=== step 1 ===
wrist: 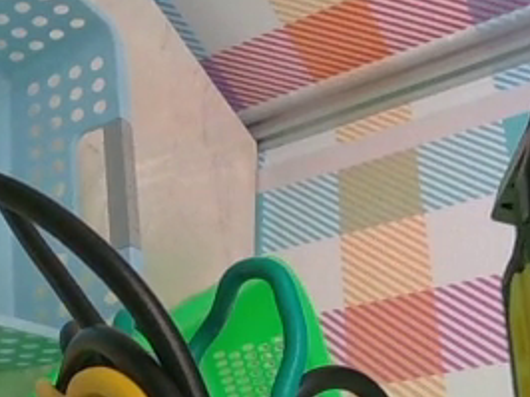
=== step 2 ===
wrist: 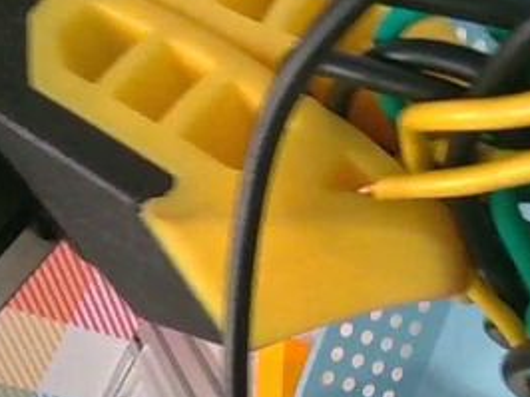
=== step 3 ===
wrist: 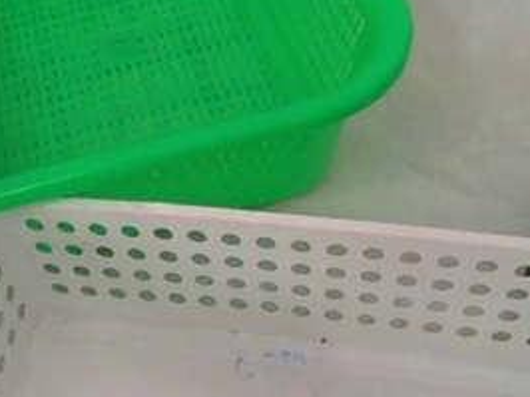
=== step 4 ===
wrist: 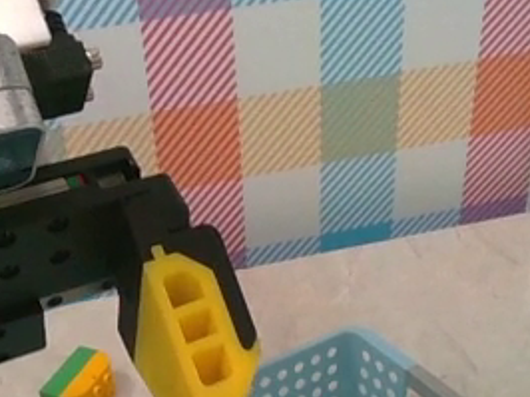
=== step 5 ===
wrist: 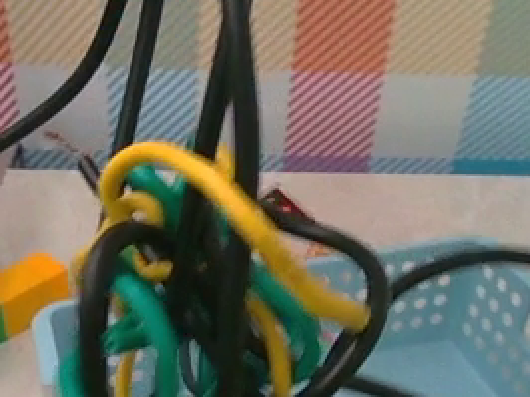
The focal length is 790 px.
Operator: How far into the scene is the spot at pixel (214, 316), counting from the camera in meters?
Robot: Approximately 0.103 m
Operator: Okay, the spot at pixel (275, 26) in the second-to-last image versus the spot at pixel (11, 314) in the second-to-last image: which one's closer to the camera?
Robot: The spot at pixel (11, 314) in the second-to-last image
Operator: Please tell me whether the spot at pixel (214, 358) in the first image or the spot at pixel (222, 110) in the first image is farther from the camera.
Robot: The spot at pixel (222, 110) in the first image
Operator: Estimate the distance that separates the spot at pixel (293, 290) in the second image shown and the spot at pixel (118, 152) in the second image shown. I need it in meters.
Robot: Approximately 0.028 m
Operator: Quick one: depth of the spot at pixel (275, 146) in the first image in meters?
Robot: Approximately 0.941 m
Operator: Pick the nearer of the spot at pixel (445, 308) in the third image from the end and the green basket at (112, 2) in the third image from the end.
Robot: The spot at pixel (445, 308) in the third image from the end
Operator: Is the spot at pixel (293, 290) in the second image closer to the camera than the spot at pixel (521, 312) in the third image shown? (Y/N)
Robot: Y
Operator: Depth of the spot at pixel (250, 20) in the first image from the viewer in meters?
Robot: Approximately 0.845 m
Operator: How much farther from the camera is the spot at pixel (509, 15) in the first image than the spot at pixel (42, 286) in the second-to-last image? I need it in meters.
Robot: 0.606 m
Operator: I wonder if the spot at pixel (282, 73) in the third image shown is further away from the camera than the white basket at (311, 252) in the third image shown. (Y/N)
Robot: Y
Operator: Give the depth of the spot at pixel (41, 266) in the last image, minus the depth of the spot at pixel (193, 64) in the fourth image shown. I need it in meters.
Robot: -0.228 m
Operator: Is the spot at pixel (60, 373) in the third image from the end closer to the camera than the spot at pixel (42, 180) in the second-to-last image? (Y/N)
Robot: N
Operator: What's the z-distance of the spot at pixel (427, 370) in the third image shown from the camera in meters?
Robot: Approximately 0.364 m
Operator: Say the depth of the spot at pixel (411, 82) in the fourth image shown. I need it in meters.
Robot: Approximately 0.853 m
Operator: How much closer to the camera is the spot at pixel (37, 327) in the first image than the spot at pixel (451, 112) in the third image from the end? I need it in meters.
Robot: 0.144 m
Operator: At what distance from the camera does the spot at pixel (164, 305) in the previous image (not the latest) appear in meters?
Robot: Approximately 0.217 m
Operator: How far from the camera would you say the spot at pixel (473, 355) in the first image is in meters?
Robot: Approximately 0.682 m
